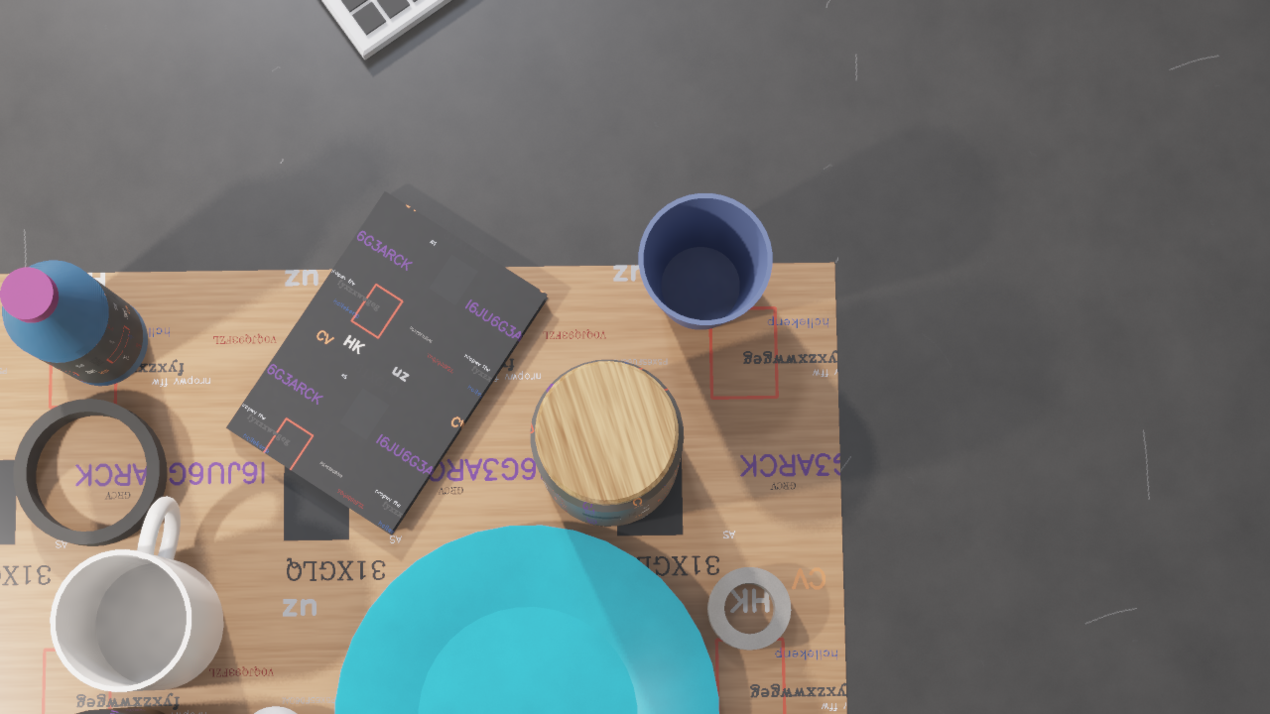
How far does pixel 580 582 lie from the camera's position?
141.6 cm

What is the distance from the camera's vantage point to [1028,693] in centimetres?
141.8

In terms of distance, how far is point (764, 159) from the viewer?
146.6 cm

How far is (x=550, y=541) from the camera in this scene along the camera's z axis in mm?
1416

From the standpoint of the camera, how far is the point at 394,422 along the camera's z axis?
1427mm

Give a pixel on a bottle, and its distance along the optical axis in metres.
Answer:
(72,322), 1.300 metres

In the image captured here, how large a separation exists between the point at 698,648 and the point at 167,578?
34.0 centimetres

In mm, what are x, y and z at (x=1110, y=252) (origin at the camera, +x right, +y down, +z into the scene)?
(310, -68, 1458)

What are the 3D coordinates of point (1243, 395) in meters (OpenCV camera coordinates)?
(0.393, 0.025, 1.445)

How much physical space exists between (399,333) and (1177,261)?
50.7 centimetres

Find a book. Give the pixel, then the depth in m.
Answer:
(388,363), 1.432 m

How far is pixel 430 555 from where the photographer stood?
1.413 meters

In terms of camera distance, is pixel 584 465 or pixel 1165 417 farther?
pixel 1165 417

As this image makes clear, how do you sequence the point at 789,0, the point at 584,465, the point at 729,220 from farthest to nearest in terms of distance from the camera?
the point at 789,0, the point at 729,220, the point at 584,465

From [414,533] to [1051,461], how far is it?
41.1 centimetres

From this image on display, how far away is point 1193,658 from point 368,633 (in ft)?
1.714

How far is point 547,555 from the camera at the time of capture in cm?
141.6

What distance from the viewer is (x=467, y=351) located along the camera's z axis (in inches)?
56.44

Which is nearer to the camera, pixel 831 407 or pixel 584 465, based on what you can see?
pixel 584 465
